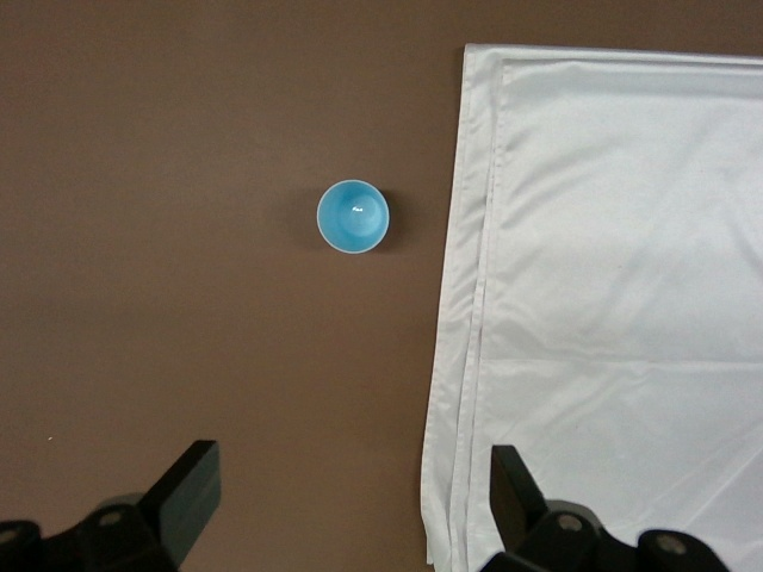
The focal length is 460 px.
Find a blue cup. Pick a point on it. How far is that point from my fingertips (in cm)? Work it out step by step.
Where the fingertips would meet: at (356, 465), depth ≈ 16.4 cm
Blue cup: at (354, 217), depth ≈ 56.5 cm
Forward = object depth − fingertip depth = 56.5 − 16.4 = 40.1 cm
Right of the fingertips ≈ -2.7 cm
Down from the fingertips ≈ -15.2 cm
Straight-line distance = √(forward² + right² + down²) = √(40.1² + (-2.7)² + (-15.2)²) = 43.0 cm
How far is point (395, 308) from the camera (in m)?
0.585
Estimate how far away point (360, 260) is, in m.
0.576
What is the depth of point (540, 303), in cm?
57.3
